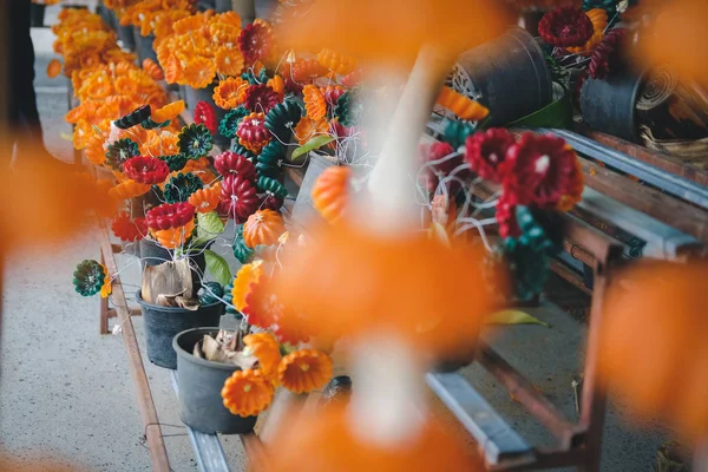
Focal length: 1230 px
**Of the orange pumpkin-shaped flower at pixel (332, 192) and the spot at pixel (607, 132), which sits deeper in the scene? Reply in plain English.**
That would be the spot at pixel (607, 132).

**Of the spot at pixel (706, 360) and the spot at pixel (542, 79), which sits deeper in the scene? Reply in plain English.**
That would be the spot at pixel (542, 79).

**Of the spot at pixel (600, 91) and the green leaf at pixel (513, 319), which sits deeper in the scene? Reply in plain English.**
That would be the spot at pixel (600, 91).

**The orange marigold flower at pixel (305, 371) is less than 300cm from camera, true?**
yep

